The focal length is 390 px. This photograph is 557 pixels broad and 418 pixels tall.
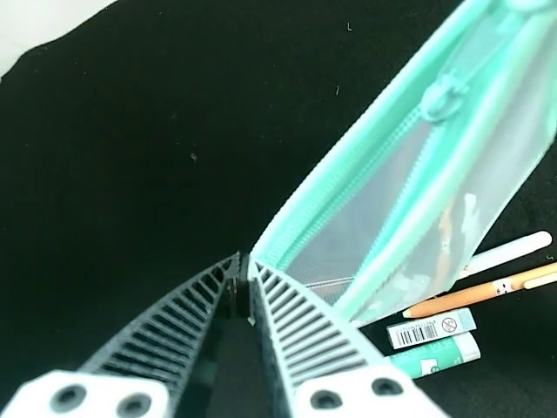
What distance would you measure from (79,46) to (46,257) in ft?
0.624

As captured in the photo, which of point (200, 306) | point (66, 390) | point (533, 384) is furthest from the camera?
point (533, 384)

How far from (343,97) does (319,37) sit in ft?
0.181

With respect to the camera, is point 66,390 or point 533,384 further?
point 533,384

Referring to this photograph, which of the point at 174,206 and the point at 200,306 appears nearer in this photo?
the point at 200,306

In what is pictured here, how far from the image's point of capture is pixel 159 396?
0.072 metres

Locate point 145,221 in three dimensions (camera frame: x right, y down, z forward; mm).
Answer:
(-103, 15, 332)

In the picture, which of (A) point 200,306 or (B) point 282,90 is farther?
(B) point 282,90

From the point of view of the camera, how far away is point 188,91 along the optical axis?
1.113ft

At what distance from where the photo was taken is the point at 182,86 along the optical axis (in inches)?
13.40

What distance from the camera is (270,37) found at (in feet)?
1.093

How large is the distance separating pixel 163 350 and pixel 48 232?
0.307 meters

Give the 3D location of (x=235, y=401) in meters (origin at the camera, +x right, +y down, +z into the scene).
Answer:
(-0.026, 0.150, 0.303)

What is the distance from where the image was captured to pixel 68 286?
1.106 feet

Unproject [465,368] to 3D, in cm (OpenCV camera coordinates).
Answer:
(14.0, 11.8, 28.4)

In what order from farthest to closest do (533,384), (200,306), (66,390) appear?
1. (533,384)
2. (200,306)
3. (66,390)

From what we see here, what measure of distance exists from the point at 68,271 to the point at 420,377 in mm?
293

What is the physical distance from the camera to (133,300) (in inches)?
12.83

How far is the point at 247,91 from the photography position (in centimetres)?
33.1

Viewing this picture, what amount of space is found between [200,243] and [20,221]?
16.8 cm

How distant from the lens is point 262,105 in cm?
32.7

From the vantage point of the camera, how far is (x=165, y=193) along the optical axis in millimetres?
332

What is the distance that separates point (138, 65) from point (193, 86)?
55mm
